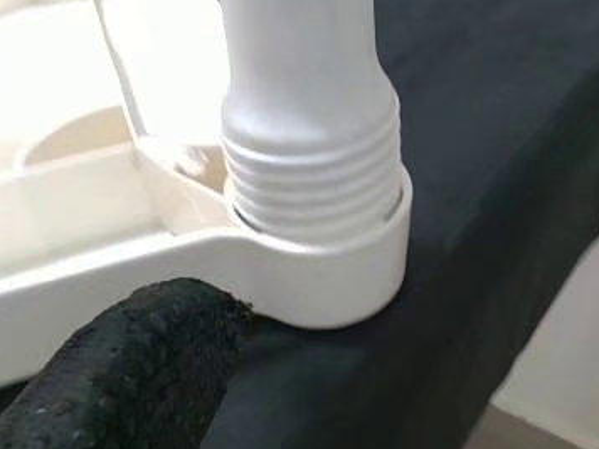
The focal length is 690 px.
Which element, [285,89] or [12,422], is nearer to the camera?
[12,422]

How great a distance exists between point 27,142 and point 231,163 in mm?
86

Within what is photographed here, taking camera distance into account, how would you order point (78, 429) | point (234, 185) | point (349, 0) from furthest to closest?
point (234, 185)
point (349, 0)
point (78, 429)

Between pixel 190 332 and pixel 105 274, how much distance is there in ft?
0.34

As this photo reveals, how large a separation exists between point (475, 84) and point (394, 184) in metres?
0.13

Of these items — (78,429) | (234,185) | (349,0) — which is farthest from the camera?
(234,185)

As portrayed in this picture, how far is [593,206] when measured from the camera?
1.090 ft

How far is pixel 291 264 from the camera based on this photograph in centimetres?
18.9

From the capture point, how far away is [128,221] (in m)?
0.23

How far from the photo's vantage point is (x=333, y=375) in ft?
0.65

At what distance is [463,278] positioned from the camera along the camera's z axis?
0.23 metres

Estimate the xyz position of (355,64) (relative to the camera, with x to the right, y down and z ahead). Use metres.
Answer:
(0.014, -0.038, 0.163)

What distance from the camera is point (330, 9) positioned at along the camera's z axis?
154 millimetres

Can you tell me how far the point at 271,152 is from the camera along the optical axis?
175mm

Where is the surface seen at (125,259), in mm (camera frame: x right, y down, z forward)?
(-44, 9, 185)

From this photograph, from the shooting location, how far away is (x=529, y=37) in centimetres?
32.8

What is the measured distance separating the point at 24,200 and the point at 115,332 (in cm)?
14.9

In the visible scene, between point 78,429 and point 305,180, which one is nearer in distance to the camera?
point 78,429

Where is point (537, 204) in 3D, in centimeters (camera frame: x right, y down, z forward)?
(9.9, -0.8, 27.4)

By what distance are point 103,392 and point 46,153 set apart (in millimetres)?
177

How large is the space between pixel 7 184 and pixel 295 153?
0.09 metres

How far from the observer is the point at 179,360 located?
8.4cm
